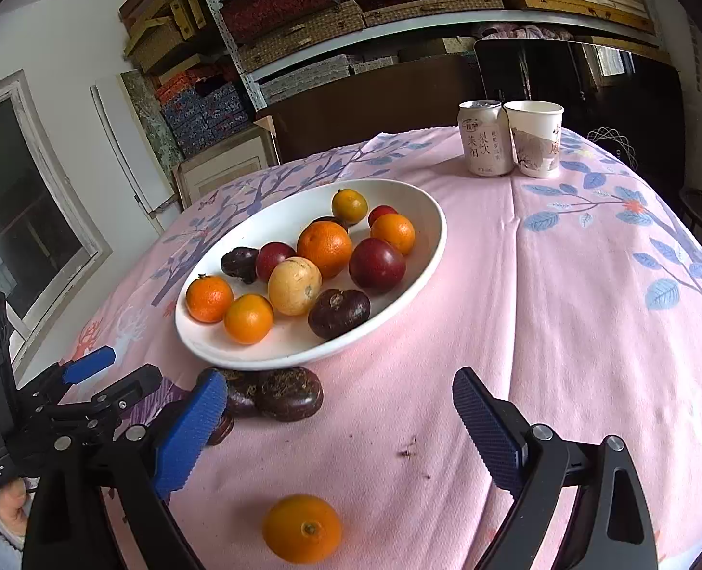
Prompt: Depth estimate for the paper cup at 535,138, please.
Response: 24.9 centimeters, roughly.

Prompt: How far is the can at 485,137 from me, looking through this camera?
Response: It's roughly 28.7 centimeters from the lens.

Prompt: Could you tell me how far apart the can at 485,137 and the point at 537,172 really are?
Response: About 7.4 centimeters, straight-line.

